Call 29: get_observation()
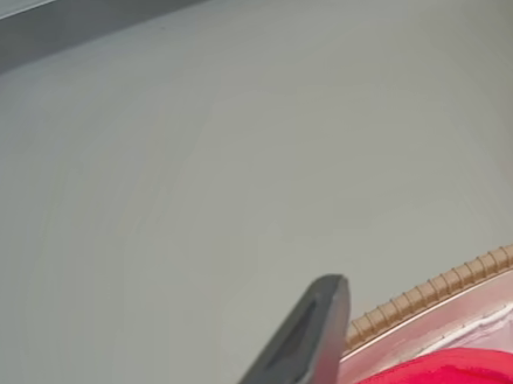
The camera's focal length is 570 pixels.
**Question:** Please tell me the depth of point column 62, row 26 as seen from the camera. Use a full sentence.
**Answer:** The depth of point column 62, row 26 is 70 cm.

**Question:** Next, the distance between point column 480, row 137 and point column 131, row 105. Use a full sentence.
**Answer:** A string stretched from point column 480, row 137 to point column 131, row 105 would measure 33 cm.

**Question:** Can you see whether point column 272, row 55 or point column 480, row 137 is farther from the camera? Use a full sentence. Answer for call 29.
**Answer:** Of point column 272, row 55 and point column 480, row 137, the more remote from the camera is point column 272, row 55.

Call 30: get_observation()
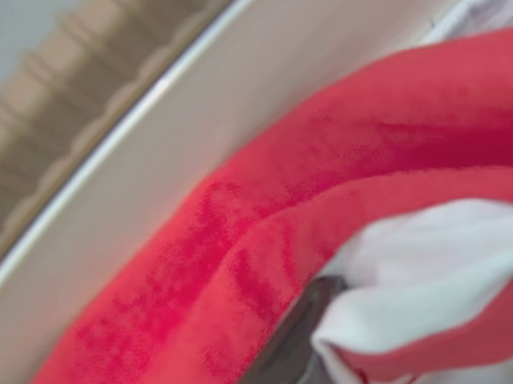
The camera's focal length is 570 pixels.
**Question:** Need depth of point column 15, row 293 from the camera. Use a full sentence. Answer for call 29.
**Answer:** Seen from the camera, point column 15, row 293 lies at a depth of 52 cm.

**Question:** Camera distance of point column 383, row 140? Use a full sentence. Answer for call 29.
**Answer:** The distance from the camera to point column 383, row 140 is 54 cm.

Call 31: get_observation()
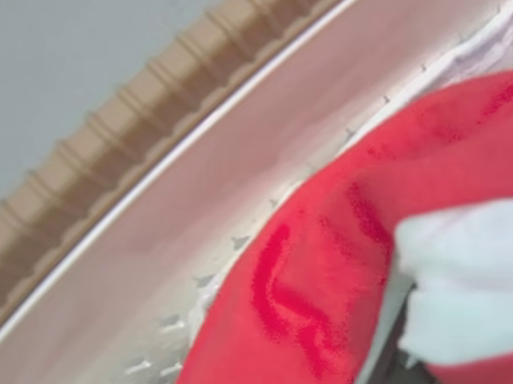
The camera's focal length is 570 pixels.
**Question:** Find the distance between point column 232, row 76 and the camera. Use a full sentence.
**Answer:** Along the camera's viewing axis, point column 232, row 76 is 15 cm out.

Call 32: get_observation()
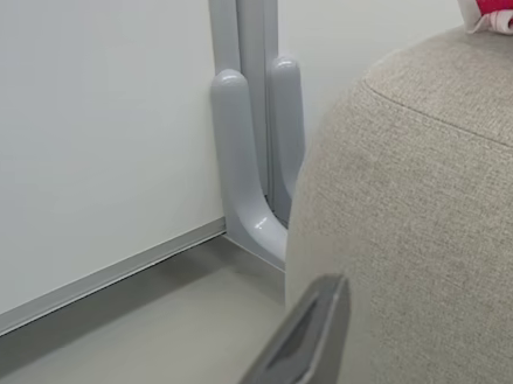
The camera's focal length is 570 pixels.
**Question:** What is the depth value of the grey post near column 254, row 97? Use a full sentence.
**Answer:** The camera sees the grey post near column 254, row 97 at a depth of 69 cm.

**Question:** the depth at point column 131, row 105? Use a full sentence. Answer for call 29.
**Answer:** From where the picture was taken, point column 131, row 105 is about 62 cm away.

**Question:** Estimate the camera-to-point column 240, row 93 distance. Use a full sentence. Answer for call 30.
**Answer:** Along the camera's viewing axis, point column 240, row 93 is 13 cm out.

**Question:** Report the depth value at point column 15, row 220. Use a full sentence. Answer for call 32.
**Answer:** The camera is separated from point column 15, row 220 by 58 cm.

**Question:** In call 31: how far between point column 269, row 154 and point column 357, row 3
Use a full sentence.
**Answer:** Between point column 269, row 154 and point column 357, row 3, the distance is 5 cm.

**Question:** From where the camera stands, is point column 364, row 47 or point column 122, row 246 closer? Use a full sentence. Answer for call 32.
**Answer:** The nearer to the camera, of point column 364, row 47 and point column 122, row 246, is point column 122, row 246.

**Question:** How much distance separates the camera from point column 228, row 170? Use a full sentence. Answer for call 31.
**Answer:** Looking through the camera, point column 228, row 170 is about 16 cm away.

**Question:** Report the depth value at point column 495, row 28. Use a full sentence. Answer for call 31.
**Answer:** Along the camera's viewing axis, point column 495, row 28 is 17 cm out.

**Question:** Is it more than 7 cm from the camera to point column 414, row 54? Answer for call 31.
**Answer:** Yes

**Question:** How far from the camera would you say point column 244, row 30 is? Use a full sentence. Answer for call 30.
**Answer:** Point column 244, row 30 sits 13 cm from the camera.

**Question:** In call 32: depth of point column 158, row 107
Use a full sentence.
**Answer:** The range from the camera to point column 158, row 107 is 62 cm.

